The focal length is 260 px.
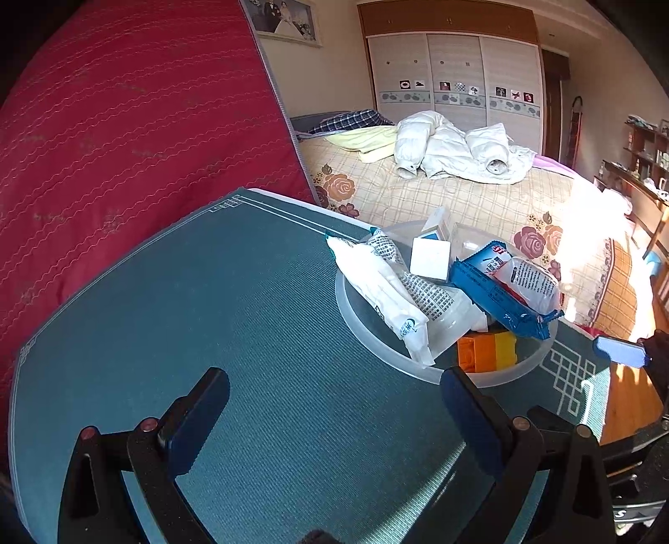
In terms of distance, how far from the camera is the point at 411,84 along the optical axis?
2466 millimetres

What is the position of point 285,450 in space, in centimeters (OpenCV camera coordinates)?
(-3.8, 11.5, 16.3)

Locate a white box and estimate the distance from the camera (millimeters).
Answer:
(431,257), 188 millimeters

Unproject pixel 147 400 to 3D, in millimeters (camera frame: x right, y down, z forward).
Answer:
(-191, 107, 195)

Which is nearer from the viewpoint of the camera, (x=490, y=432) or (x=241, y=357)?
(x=490, y=432)

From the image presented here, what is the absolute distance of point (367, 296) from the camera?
0.209 metres

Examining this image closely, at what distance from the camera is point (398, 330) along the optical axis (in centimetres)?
18.6

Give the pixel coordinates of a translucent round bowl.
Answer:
[356,310]

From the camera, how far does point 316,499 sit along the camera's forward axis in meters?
0.134

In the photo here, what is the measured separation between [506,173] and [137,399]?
1215 mm

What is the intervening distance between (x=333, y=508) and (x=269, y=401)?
10.1 cm

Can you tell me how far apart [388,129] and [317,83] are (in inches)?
63.77

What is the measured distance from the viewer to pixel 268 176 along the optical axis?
0.728 m

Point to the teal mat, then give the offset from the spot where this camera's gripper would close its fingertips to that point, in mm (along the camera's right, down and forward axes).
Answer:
(209, 301), offset (-158, -26, 165)

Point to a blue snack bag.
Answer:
(489,293)

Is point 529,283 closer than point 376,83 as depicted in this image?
Yes

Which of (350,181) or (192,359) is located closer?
(192,359)

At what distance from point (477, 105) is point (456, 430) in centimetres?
372.0

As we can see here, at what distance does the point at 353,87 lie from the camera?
237.0cm

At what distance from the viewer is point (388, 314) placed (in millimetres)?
190

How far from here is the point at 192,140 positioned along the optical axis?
0.532 m

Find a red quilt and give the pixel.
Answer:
(126, 126)

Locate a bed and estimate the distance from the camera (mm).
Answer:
[439,193], 873 mm
